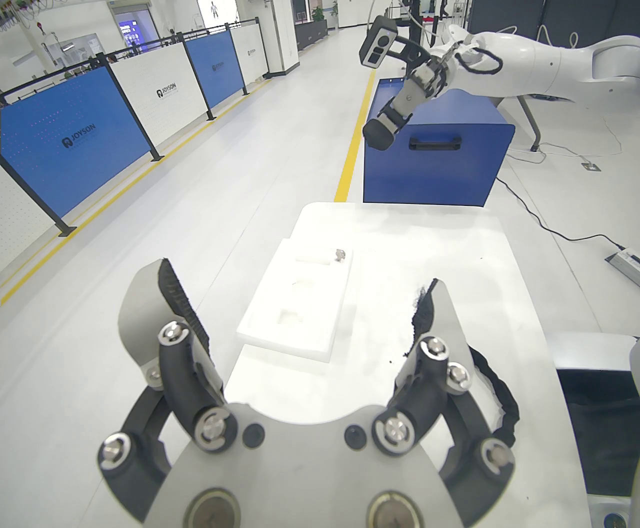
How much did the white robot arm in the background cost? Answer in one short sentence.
I can't tell its price from a photo.
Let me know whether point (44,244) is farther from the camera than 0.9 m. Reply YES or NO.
YES
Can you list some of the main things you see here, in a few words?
Gripper, table, foam tray, robot arm, partition panels
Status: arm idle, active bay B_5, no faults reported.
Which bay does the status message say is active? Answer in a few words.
Bay B_5
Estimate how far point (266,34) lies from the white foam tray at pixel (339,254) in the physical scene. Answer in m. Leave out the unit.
6.64
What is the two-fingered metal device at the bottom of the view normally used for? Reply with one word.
Gripping
